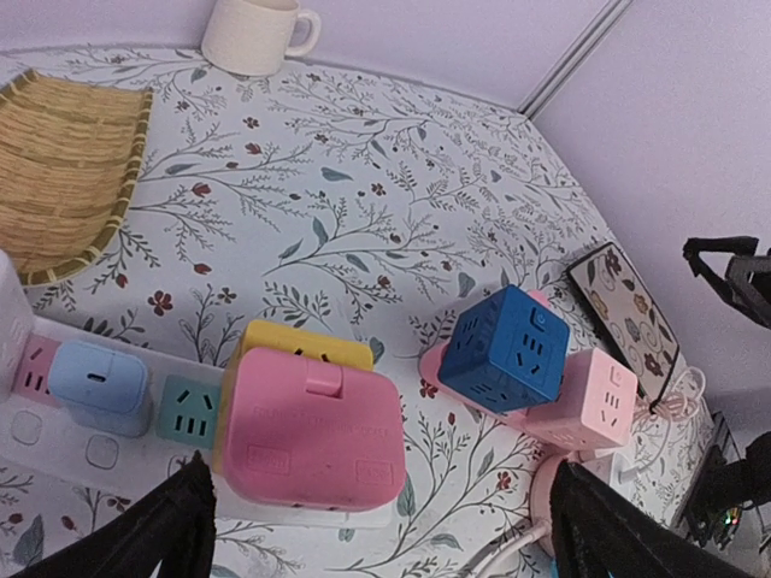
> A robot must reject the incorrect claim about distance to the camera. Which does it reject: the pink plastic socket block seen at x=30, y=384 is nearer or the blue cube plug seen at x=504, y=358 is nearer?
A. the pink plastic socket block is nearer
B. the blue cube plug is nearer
B
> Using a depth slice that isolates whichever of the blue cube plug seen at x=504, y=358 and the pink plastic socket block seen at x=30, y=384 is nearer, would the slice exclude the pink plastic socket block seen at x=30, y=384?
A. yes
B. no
B
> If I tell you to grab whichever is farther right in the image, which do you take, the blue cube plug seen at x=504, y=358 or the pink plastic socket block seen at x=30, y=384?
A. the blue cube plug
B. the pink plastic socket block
A
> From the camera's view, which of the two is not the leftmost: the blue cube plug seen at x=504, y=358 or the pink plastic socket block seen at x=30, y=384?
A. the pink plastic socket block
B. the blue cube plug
B
